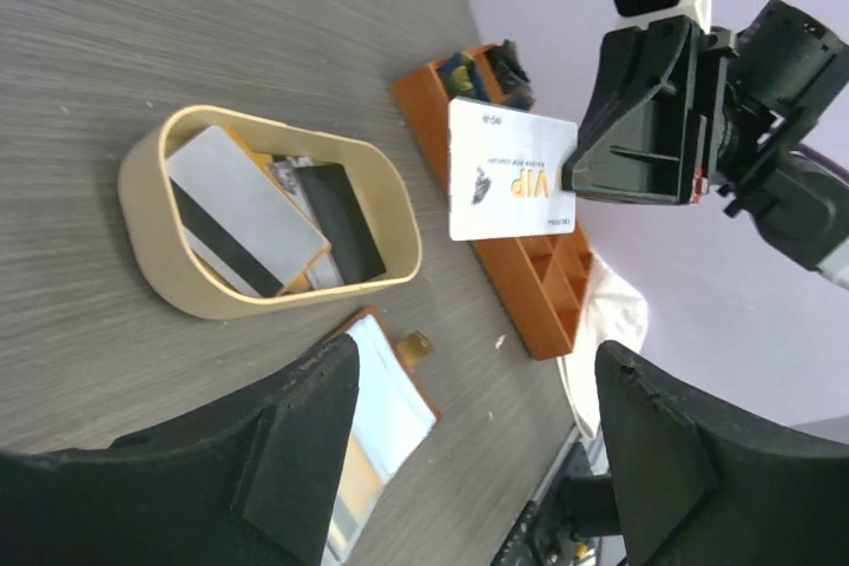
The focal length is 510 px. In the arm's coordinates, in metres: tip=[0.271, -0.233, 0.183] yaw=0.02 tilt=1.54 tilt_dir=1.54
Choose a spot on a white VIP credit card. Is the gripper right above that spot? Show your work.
White VIP credit card: pixel (513, 146)
Going straight down, the gripper lands at: (152, 449)
Gap right in the picture ≈ 0.015 m
Gap up in the picture ≈ 0.103 m
Picture right, in the arm's axes = (cos(yaw), sin(yaw)) = (cos(0.02), sin(0.02)) = (1.000, 0.020)
Picture up, in the arm's axes = (-sin(yaw), cos(yaw)) = (-0.020, 1.000)
Move = gap right * picture right + gap up * picture up = 0.015 * (1.000, 0.020) + 0.103 * (-0.020, 1.000) = (0.013, 0.103) m
New position = tip + move = (0.271, -0.233) + (0.013, 0.103) = (0.284, -0.130) m
Length of the move = sqrt(0.013^2 + 0.103^2) = 0.104 m
Lined up (within 0.02 m)? 0.104 >= 0.02, so no
